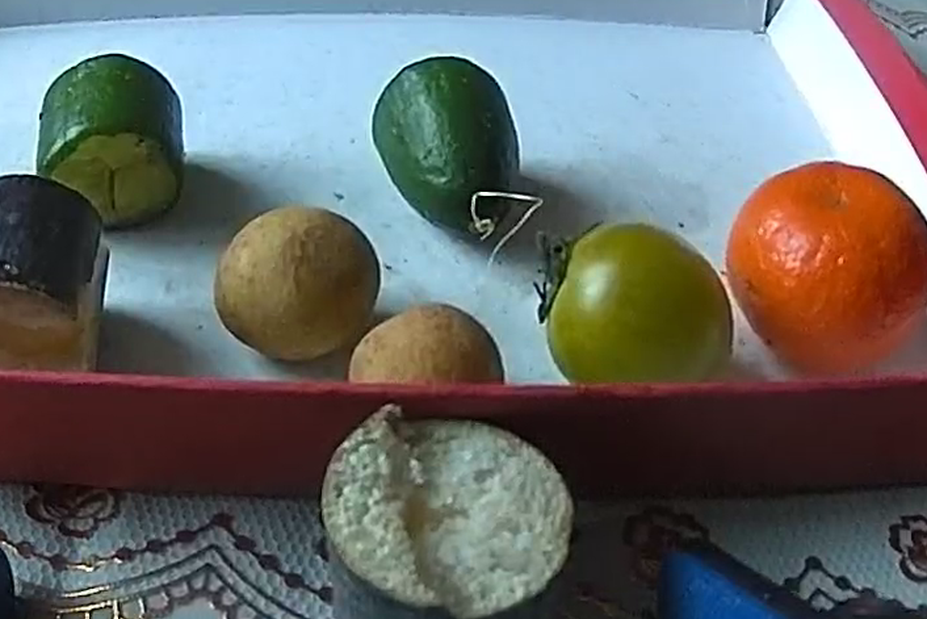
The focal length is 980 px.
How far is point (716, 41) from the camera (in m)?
0.291
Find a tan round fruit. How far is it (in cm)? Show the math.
Position in the image: (296, 288)
Edge pixels: (220, 257), (373, 308)
Span in pixels = sqrt((373 - 220)^2 + (308 - 257)^2) = 161 px
Actual span: about 3.0 cm
Distance = focal length * actual span / span in pixels = 980 * 3.0 / 161 = 18.3 cm
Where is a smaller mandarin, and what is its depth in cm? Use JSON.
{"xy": [827, 258], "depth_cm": 17.0}
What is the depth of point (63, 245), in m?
0.173
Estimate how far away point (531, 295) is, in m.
0.208
